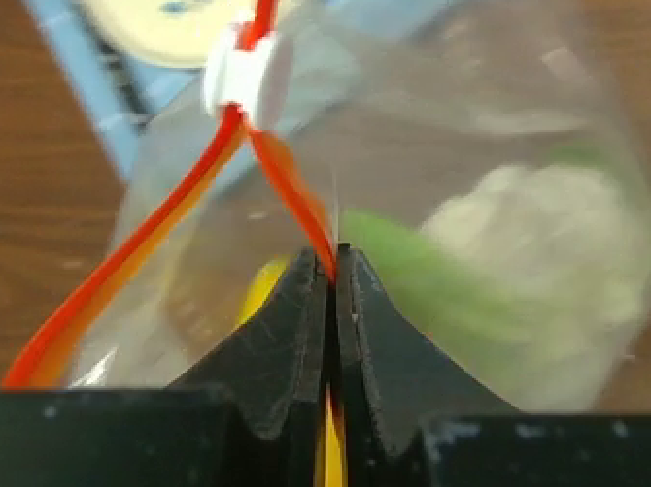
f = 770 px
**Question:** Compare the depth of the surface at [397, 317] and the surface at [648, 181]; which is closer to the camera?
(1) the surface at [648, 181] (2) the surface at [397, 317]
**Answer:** (2) the surface at [397, 317]

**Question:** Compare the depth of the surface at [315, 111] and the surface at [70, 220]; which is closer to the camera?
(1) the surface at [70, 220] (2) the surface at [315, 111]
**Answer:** (2) the surface at [315, 111]

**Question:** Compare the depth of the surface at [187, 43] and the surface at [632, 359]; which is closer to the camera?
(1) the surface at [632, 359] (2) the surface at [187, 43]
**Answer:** (1) the surface at [632, 359]

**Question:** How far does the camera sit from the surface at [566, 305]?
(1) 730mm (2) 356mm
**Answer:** (2) 356mm

